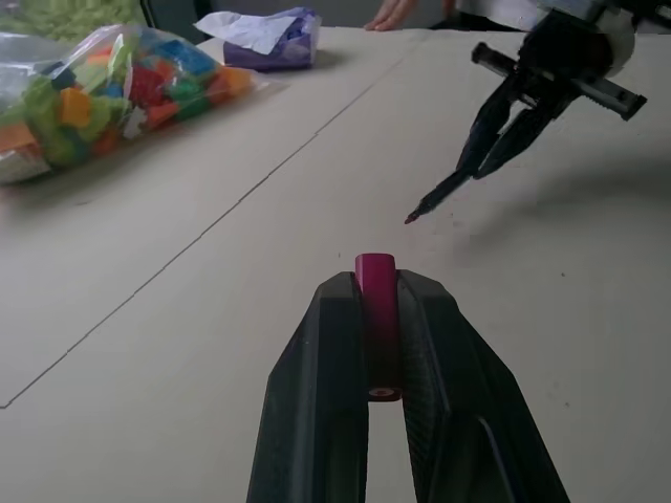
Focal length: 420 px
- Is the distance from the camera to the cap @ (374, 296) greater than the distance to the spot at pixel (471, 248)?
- Nope.
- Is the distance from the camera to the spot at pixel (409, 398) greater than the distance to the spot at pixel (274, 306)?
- Nope.
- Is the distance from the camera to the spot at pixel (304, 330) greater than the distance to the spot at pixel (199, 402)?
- Nope.
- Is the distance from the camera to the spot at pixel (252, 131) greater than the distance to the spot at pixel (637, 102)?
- Yep.
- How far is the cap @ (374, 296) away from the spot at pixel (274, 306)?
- ~15cm.
